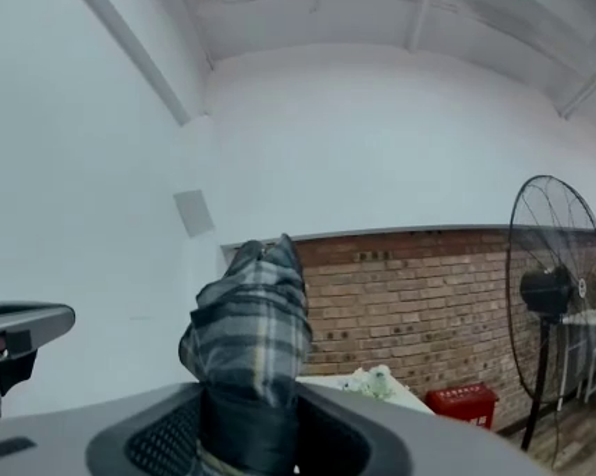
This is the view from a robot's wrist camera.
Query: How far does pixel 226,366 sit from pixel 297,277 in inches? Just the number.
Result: 2.2
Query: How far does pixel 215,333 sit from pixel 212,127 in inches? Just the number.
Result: 55.4
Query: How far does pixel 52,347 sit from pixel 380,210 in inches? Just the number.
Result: 53.6
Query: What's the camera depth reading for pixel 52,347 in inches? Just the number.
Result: 8.4
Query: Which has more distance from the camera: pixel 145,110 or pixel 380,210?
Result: pixel 380,210
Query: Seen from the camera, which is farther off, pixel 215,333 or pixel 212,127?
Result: pixel 212,127
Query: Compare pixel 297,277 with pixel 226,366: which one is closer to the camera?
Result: pixel 226,366
